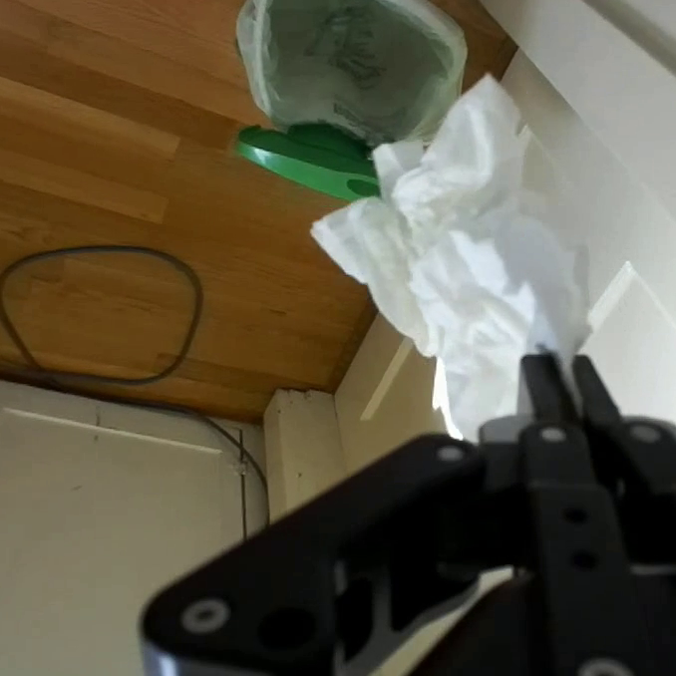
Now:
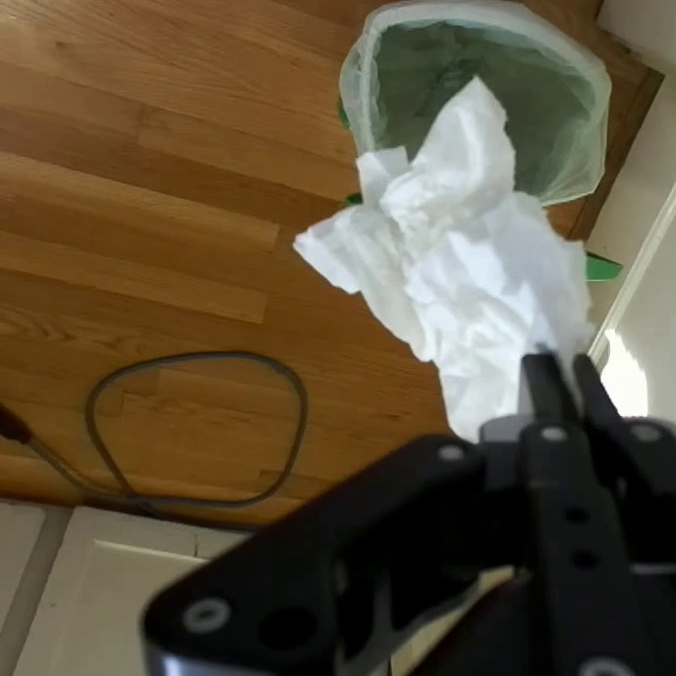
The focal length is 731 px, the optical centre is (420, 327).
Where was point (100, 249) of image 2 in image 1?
[10, 146]
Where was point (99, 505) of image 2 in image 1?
[6, 377]
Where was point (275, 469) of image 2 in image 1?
[172, 353]
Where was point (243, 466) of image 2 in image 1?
[142, 348]
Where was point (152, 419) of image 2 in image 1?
[57, 303]
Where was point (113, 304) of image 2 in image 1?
[21, 197]
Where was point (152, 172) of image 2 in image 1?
[61, 80]
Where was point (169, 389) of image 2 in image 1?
[73, 277]
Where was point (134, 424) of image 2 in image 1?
[40, 306]
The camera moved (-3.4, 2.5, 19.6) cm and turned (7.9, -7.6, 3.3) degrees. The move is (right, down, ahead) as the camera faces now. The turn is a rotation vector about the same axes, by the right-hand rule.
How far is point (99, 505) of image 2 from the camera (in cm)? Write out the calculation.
In image 1: (6, 377)
Lens distortion: small
With the camera's turn undone = (6, 377) rotated by (-7.9, 7.6, -3.3) degrees = (125, 494)
Disparity in x = 125 − 99 = 26 px
Pixels from centre = 125 − 420 = -295 px
Depth = (focal length × move right − pixels from centre × move ahead) / disparity = (731 × (-3.4) − (-295) × 19.6) / 26 = (-2485.4 − (-5782)) / 26 = 3296.6 / 26 = 126.8 cm
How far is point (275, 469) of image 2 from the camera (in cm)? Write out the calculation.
In image 1: (172, 353)
Lens distortion: small
With the camera's turn undone = (172, 353) rotated by (-7.9, 7.6, -3.3) degrees = (278, 464)
Disparity in y = 464 − 469 = -5 px, too small to triangulate
Depth ≈ 129.2 cm
